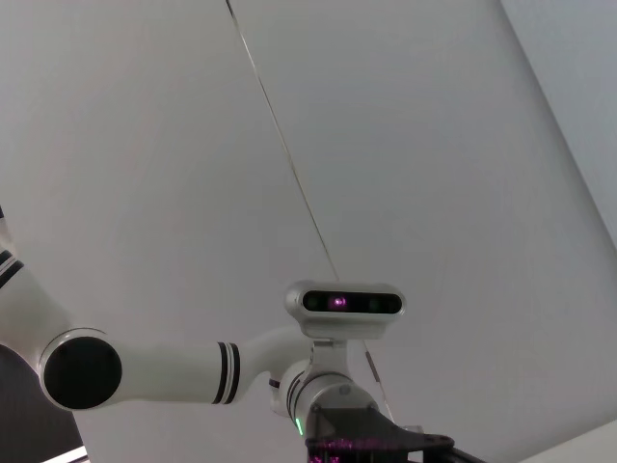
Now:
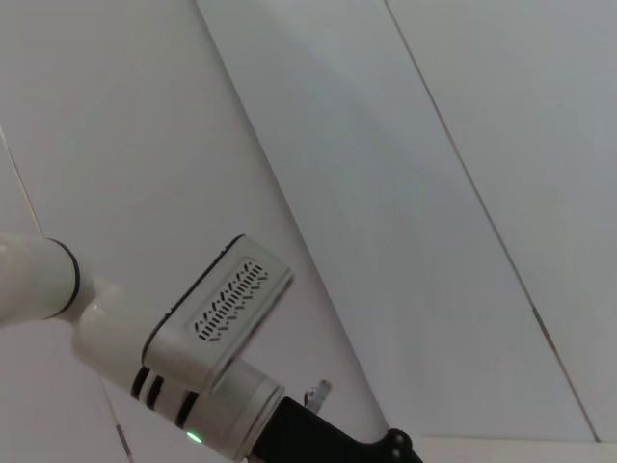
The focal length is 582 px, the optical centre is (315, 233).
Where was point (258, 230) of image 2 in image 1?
[517, 150]
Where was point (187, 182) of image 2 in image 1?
[436, 100]
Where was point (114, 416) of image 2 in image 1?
[363, 342]
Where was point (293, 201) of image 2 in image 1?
[562, 114]
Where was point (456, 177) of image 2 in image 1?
out of view
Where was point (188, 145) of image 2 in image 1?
[437, 56]
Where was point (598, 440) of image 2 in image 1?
out of view
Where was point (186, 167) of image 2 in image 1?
[435, 82]
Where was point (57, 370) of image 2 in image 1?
hidden
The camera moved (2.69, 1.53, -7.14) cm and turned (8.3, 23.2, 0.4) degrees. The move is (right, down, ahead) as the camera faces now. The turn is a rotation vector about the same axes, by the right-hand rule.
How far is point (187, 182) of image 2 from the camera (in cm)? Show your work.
Same point in image 1: (436, 100)
Lens distortion: small
With the camera's turn undone = (436, 100) rotated by (-8.3, -23.2, -0.4) degrees = (196, 188)
Parallax in x = 196 - 187 = 9 px, too small to triangulate
Estimated depth: about 95.8 cm
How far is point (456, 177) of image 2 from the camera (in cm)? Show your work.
Same point in image 1: out of view, so can't triangulate
Estimated depth: about 69.0 cm
